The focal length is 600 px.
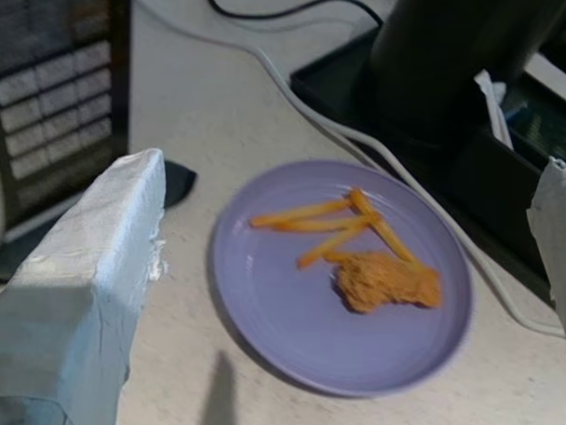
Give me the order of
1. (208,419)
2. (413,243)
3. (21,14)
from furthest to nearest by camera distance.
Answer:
(413,243), (208,419), (21,14)

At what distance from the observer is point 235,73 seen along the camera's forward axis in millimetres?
551

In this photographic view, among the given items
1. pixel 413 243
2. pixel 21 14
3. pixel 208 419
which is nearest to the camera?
pixel 21 14

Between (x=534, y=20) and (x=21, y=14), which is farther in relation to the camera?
(x=534, y=20)

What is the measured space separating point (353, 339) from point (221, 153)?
0.603 feet

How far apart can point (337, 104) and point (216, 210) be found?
165mm

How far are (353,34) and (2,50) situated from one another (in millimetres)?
424

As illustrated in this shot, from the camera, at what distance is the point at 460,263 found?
0.465 metres

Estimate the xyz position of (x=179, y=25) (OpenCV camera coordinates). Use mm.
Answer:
(-99, -178, 576)

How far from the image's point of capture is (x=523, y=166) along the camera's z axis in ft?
1.473

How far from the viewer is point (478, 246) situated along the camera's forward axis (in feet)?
1.647

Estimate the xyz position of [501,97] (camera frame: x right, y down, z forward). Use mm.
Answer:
(176, -92, 481)

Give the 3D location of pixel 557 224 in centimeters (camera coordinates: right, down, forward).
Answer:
(5.5, 0.2, 11.9)

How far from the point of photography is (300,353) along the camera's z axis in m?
0.404

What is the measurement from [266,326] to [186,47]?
284mm

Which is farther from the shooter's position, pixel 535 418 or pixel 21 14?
pixel 535 418

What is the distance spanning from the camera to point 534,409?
433 mm

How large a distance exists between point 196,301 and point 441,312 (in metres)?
0.182

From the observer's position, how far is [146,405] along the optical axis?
0.365 metres

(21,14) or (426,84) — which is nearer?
(21,14)

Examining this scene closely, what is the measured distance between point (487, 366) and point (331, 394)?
0.418 ft

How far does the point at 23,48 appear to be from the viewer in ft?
0.899

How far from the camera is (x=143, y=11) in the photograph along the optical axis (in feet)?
1.883
